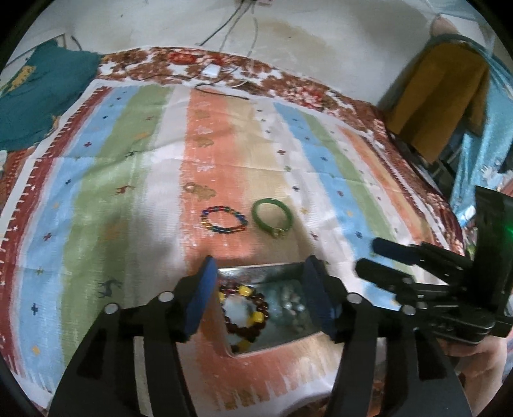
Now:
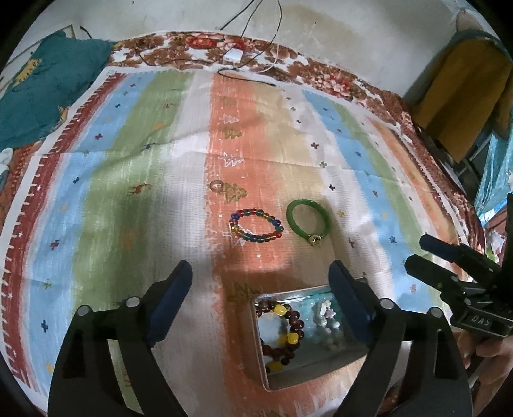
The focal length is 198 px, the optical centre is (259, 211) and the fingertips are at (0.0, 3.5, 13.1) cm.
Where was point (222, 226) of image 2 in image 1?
[194, 220]
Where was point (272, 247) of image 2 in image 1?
[238, 238]
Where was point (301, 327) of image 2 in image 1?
[266, 308]
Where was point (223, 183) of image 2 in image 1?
[196, 185]
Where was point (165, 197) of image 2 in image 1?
[145, 196]
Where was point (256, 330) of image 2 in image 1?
[222, 309]
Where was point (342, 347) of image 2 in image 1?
[308, 330]
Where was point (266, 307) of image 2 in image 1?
[231, 287]
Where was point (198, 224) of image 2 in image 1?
[173, 218]
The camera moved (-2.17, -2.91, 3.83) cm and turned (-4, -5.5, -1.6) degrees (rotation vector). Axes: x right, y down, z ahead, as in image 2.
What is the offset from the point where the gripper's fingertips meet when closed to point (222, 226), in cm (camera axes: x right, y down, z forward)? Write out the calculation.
Match in image 1: (194, 220)
Lens distortion: small
Without the rotation = (194, 220) rotated by (4, 5.5, 1.6) degrees = (214, 205)
Shift in y = 205 − 226 = -21 px
Pixels from centre = 205 − 211 = -6 px
Depth = (focal length × move down − pixels from centre × move ahead) / shift = (198 × (-2.91) − (-6) × 3.83) / (-21) = (-576.18 − (-22.98)) / (-21) = -553.2 / (-21) = 26.3 cm
Right of the camera = (x − centre x) × depth / focal length = (222 − 259) × 26.3 / 198 = -4.9 cm
Down from the camera = (y − centre y) × depth / focal length = (226 − 211) × 26.3 / 198 = 2.0 cm
Offset = (right, down, depth) − fingertips = (-4.9, 2.0, 26.3) − (0.0, 3.5, 13.1) = (-4.9, -1.5, 13.2) cm
Between the fingers? no
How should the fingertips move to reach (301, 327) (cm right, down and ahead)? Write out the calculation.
Match in image 1: (266, 308)
Lens distortion: too large to triangulate
Depth ≈ 20.6 cm
Right of the camera ≈ 5.0 cm
Down from the camera ≈ 14.0 cm
Offset = (right, down, depth) − fingertips = (5.0, 14.0, 20.6) − (0.0, 3.5, 13.1) = (5.0, 10.5, 7.5) cm
Between the fingers? no
